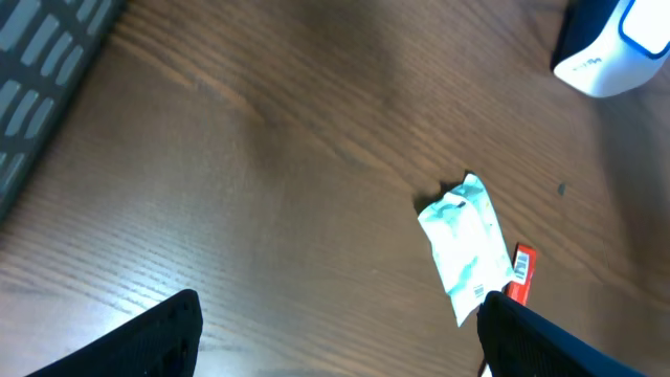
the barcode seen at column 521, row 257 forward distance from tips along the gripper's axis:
0.236 meters
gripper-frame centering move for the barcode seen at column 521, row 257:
right: 0.207 meters, then down: 0.162 meters
